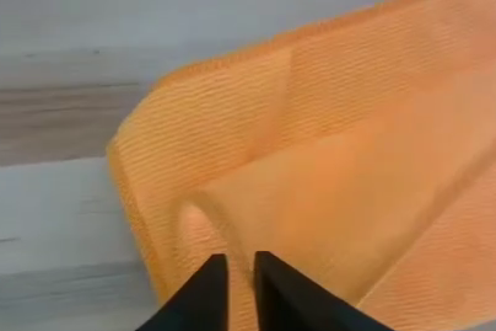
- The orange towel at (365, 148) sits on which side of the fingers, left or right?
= right
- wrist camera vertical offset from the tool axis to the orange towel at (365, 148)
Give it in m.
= 0.022 up
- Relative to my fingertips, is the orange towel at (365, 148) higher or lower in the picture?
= higher
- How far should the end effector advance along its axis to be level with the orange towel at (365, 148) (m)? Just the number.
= 0.057
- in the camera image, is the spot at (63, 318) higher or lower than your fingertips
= lower
